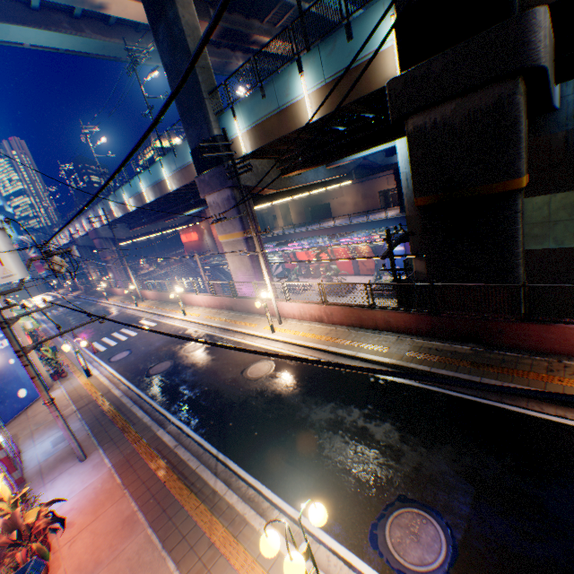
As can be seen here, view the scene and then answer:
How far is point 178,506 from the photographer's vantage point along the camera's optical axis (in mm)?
7059

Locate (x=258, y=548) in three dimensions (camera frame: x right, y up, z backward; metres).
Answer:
(-0.56, -5.22, -5.73)

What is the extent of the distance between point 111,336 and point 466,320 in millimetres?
23822

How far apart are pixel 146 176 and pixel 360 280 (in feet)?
88.4

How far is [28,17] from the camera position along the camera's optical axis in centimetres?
2147

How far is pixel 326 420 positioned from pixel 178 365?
357 inches

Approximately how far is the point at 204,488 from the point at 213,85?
19679 mm

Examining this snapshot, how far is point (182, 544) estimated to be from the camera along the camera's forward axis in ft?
20.2

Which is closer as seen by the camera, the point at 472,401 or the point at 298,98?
the point at 472,401

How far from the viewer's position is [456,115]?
9180mm

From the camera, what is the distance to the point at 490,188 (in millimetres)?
9320

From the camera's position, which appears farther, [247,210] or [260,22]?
[260,22]

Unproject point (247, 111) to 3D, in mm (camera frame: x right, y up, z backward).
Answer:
(-2107, 9470, -15500)

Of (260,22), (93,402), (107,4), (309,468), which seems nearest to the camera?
(309,468)

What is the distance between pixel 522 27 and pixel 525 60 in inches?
30.7

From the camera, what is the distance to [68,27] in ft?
76.1

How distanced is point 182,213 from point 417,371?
29653 mm

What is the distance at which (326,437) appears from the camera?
320 inches

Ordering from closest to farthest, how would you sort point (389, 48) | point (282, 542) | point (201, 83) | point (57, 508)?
1. point (282, 542)
2. point (57, 508)
3. point (389, 48)
4. point (201, 83)

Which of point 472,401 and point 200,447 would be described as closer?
point 472,401

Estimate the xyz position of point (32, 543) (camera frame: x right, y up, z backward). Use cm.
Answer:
(-545, -549, -616)

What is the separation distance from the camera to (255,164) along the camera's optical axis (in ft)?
60.2

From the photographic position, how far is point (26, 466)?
392 inches
